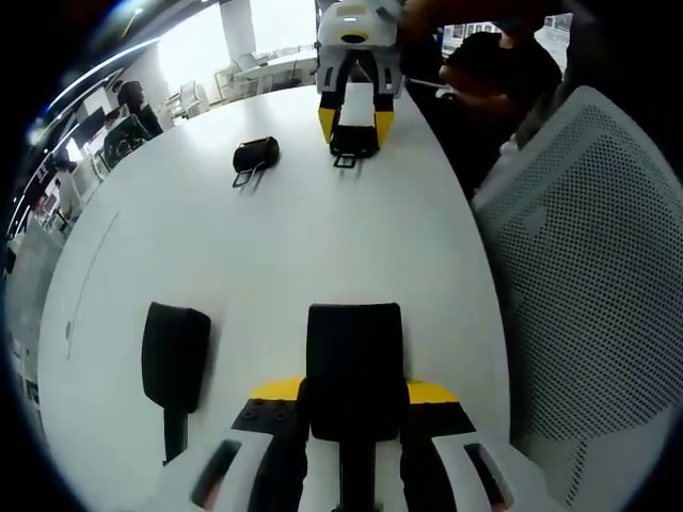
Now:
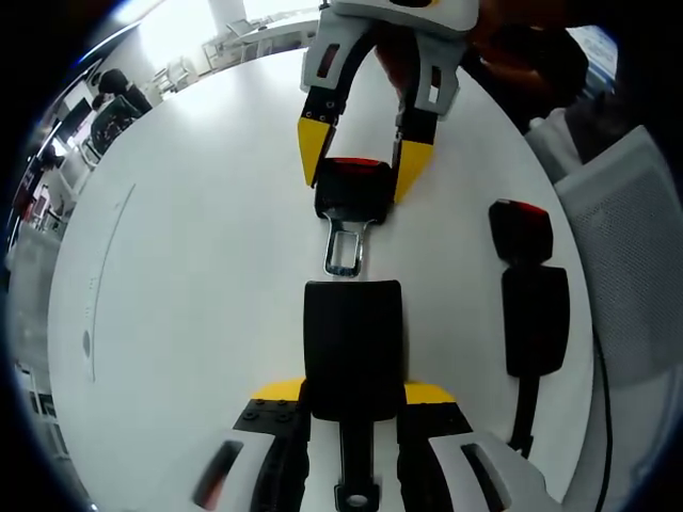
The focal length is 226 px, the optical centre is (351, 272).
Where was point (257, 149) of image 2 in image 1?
[188, 189]
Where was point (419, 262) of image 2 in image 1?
[251, 278]
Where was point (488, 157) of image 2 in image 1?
[377, 175]
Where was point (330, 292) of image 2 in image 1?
moved
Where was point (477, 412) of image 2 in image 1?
hidden
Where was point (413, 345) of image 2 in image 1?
[228, 348]
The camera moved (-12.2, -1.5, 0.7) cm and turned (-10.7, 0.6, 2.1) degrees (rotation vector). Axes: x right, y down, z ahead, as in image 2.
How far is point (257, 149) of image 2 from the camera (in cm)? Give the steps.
In image 1: (188, 189)
Lens distortion: too large to triangulate
Depth ≈ 18.8 cm
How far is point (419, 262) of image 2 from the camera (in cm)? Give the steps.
In image 1: (251, 278)
Lens distortion: too large to triangulate
Depth ≈ 14.8 cm
